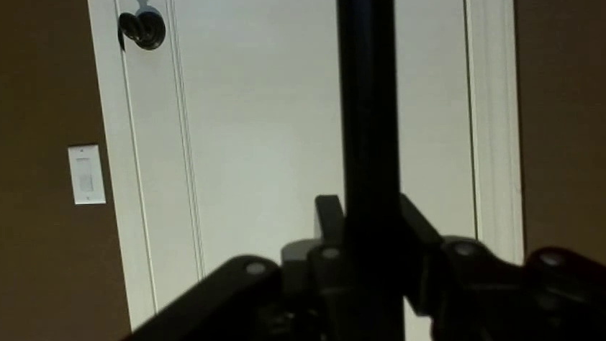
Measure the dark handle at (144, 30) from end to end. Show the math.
Physical span ~ 7.8 cm
Endpoints: (121, 33), (165, 28)
Apparent span = sqrt((165 - 121)**2 + (33 - 28)**2) = 44 px
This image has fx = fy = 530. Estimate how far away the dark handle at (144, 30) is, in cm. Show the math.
Depth = focal length * physical span / apparent span = 530 * 7.8 / 44 = 94.0 cm
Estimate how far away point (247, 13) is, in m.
0.88
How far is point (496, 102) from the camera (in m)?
0.76
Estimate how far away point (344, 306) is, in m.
0.10
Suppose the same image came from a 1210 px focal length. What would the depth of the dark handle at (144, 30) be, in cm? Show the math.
Depth = focal length * physical span / apparent span = 1210 * 7.8 / 44 = 214.5 cm
